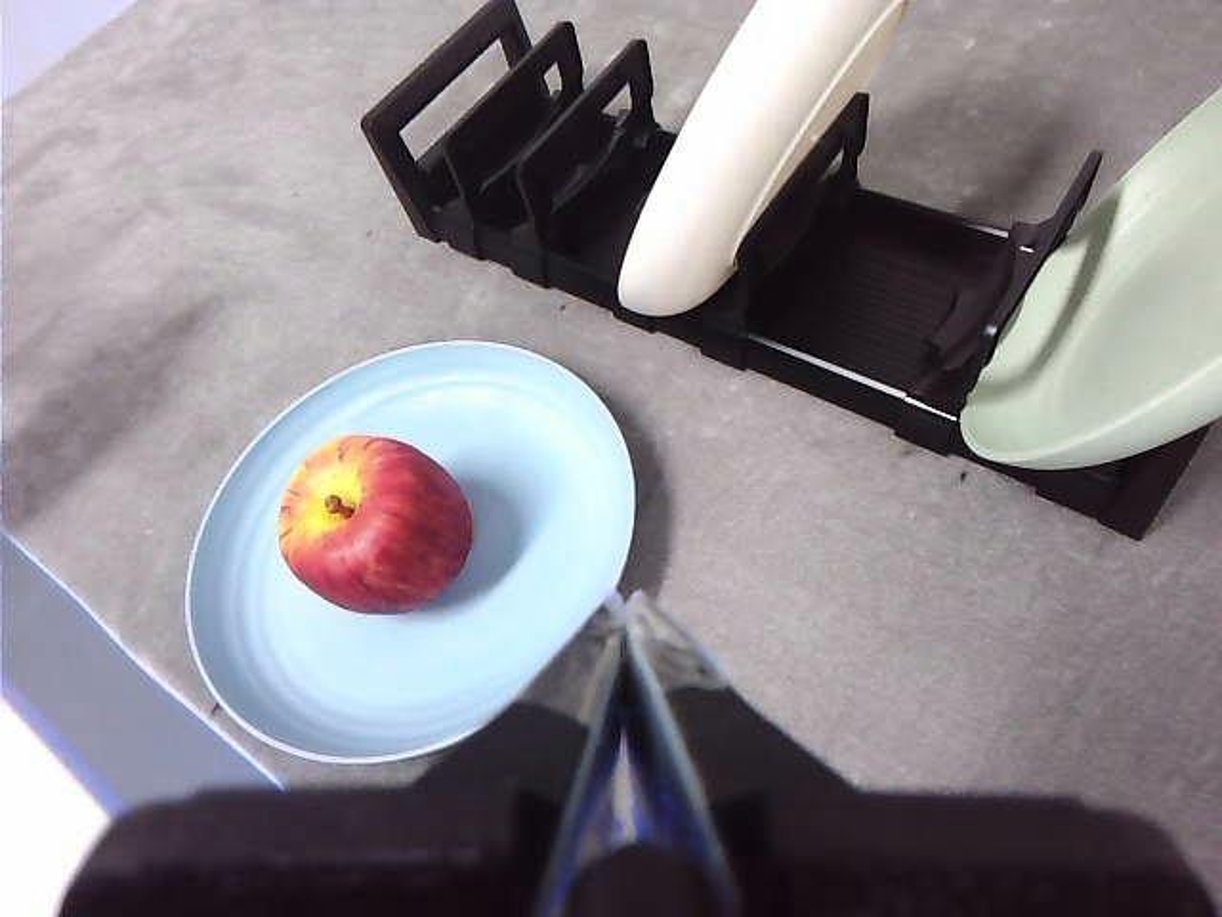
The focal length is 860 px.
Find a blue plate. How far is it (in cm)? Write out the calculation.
Position in the image: (329, 682)
Opposite edges: (242, 723), (567, 370)
Size in pixels = √((567 - 242)² + (723 - 370)²) = 480 px
Actual size ≈ 20.1 cm
Distance = focal length × actual size / size in pixels = 860 × 20.1 / 480 = 36.0 cm
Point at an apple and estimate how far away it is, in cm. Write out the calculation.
Position in the image: (375, 520)
Opposite edges: (289, 482), (461, 569)
Size in pixels = √((461 - 289)² + (569 - 482)²) = 193 px
Actual size ≈ 7.6 cm
Distance = focal length × actual size / size in pixels = 860 × 7.6 / 193 = 33.9 cm
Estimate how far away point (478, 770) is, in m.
0.081
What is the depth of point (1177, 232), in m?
0.347
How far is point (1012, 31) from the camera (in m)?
0.502
